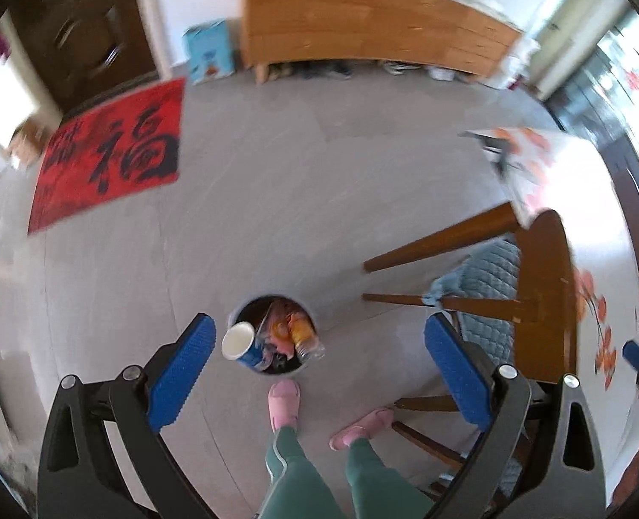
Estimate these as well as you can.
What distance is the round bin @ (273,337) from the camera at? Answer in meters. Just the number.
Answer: 0.645
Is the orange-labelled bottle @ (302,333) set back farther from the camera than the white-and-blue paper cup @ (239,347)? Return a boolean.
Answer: true
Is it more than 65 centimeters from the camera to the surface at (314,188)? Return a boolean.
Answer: true
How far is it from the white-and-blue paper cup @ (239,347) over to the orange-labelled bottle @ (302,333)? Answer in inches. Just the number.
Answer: 6.3
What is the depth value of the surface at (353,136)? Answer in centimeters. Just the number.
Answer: 110.3
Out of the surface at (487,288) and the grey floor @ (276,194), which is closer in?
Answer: surface at (487,288)
